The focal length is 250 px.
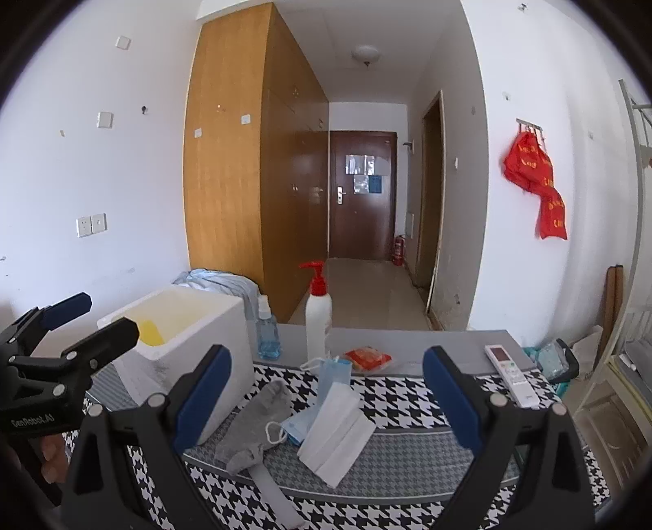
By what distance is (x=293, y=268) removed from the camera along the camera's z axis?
2.17 metres

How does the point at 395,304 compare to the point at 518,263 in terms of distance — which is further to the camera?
the point at 395,304

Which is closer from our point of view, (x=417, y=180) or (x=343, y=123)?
(x=417, y=180)

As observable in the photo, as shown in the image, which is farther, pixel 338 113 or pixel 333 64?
pixel 338 113

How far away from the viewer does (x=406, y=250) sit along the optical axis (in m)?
3.50

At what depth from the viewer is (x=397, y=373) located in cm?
41.6

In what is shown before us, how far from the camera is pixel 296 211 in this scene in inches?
84.05

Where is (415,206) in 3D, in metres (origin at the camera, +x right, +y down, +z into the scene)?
(1.120, -0.891, 2.934)

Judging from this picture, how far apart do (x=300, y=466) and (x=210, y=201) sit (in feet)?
5.06

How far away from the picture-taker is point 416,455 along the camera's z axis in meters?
0.25

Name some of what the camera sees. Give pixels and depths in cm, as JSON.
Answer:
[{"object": "grey sock", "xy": [255, 420], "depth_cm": 31.0}, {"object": "small orange packet", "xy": [367, 358], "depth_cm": 43.0}, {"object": "blue face mask", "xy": [332, 377], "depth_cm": 32.4}, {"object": "white foam box", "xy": [192, 350], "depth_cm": 24.8}, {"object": "tall white pump bottle", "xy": [319, 316], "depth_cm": 38.9}, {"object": "houndstooth cloth", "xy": [408, 397], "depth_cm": 35.8}]

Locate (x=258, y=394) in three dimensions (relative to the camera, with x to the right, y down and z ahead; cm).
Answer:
(-10.3, 17.8, 34.2)

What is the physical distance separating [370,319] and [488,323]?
1050 millimetres

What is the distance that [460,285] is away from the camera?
4.811 ft

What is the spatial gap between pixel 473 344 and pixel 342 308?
1857 mm

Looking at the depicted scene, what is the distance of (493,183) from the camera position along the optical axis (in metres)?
1.02

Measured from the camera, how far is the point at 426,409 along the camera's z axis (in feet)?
1.08

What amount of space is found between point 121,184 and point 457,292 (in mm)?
2105
